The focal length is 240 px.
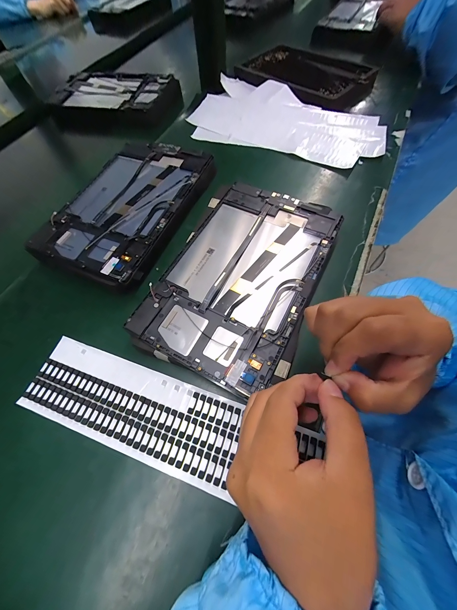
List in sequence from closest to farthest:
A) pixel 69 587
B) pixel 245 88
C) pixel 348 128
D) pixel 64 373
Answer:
pixel 69 587 → pixel 64 373 → pixel 348 128 → pixel 245 88

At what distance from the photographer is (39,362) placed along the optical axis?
249 millimetres

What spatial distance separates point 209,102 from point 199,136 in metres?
0.088

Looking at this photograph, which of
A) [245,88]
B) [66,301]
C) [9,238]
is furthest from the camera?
[9,238]

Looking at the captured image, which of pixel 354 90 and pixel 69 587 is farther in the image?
pixel 354 90

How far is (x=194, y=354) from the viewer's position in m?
0.222

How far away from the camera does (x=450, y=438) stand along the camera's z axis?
18.5 cm

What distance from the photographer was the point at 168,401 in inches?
8.97

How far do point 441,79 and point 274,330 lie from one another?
2.115 feet

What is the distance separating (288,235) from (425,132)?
60.2 centimetres

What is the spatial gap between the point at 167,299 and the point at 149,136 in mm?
416

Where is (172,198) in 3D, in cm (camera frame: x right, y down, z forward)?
(-7.4, -14.2, 31.5)

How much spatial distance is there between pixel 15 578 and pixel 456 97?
956 millimetres

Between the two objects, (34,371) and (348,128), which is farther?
(348,128)

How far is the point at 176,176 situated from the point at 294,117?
0.255m

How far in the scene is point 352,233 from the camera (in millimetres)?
309

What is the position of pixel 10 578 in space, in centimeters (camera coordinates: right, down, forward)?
(-16.5, 20.7, 18.0)

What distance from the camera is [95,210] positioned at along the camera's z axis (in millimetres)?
313

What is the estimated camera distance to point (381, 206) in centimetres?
32.4

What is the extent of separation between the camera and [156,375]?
238mm

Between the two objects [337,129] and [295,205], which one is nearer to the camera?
[295,205]

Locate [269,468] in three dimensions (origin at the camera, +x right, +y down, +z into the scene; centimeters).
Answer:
(1.8, 7.1, 10.4)

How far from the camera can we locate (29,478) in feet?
0.664
